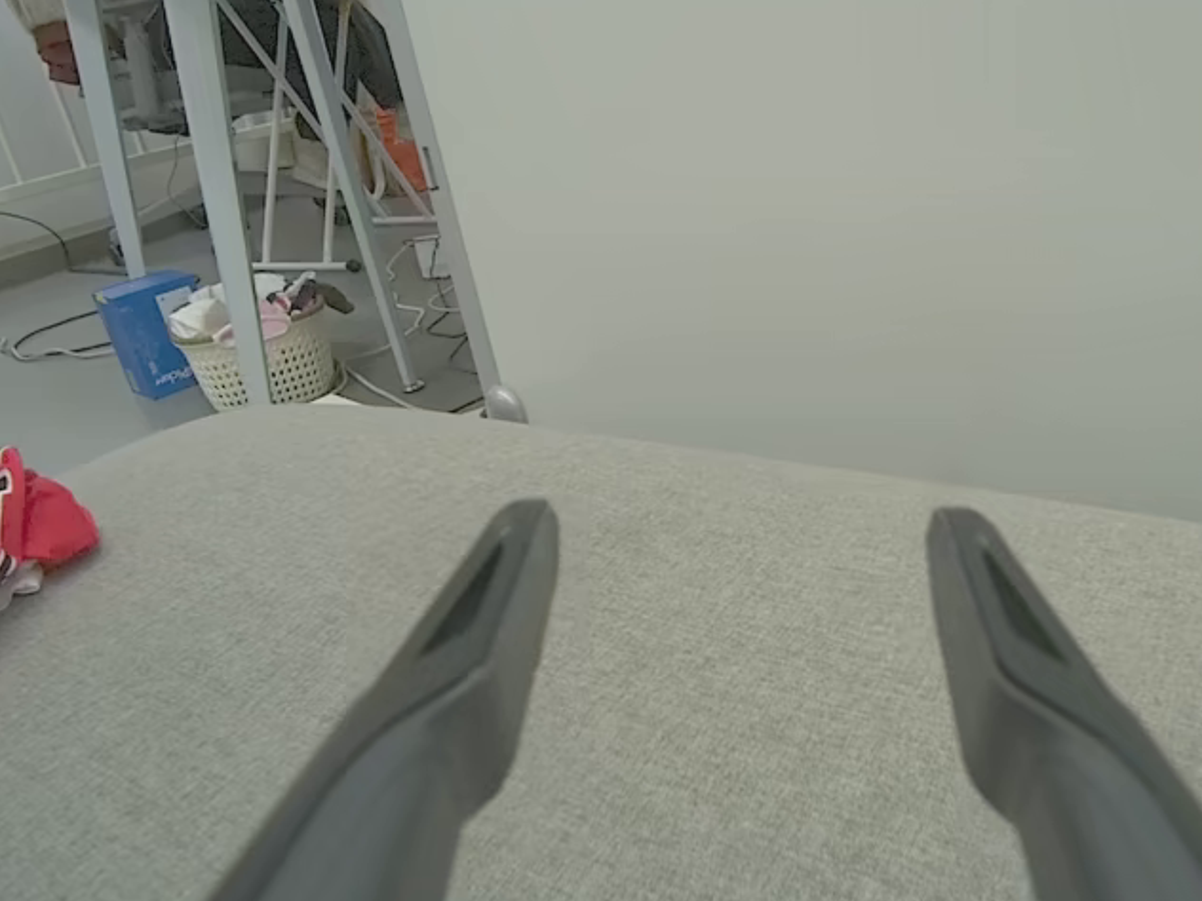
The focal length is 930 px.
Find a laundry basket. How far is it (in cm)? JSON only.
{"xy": [301, 350], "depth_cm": 150.7}
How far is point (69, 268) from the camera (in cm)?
276.5
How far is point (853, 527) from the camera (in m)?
0.36
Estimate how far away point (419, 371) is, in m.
1.64
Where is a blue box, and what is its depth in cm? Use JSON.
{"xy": [141, 299], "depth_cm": 162.2}
